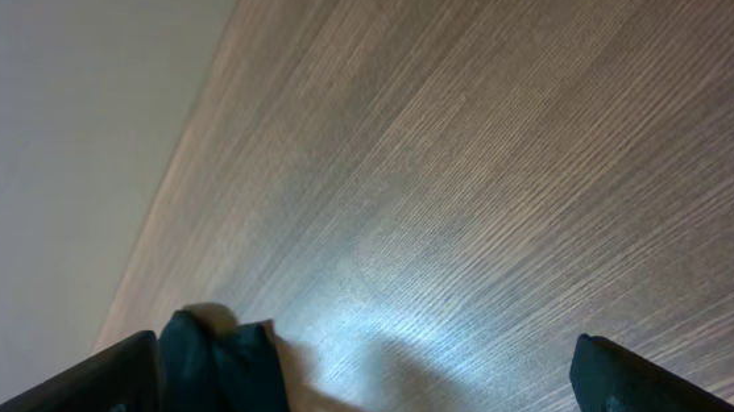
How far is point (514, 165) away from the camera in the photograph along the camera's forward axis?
276 mm

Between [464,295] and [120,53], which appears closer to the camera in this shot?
[464,295]

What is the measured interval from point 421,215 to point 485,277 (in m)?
0.07

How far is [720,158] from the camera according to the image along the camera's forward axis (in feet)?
0.68

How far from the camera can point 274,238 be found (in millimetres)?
435

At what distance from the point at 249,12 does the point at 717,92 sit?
0.41 metres

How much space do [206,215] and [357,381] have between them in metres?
0.27

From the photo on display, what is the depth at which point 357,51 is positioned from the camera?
35.3cm

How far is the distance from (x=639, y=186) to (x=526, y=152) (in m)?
0.07

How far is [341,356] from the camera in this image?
1.260 feet

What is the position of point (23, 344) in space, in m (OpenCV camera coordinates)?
(-0.523, 0.210, 0.662)

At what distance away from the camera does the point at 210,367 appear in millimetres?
483

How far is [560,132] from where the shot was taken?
0.840 ft

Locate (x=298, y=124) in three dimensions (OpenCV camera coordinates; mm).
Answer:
(-64, -77, 404)

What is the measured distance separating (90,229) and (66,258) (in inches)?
2.31

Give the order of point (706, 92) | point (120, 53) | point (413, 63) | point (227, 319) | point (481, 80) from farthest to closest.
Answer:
point (227, 319), point (120, 53), point (413, 63), point (481, 80), point (706, 92)

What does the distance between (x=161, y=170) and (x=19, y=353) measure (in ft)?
1.30

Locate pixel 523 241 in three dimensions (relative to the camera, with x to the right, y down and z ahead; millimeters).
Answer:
(102, 23, 274)

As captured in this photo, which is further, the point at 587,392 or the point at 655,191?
the point at 655,191

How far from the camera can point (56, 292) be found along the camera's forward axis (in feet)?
2.03

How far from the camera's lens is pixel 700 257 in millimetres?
216

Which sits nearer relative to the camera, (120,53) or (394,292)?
(394,292)

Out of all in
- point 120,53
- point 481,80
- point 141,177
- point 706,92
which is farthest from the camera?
point 141,177
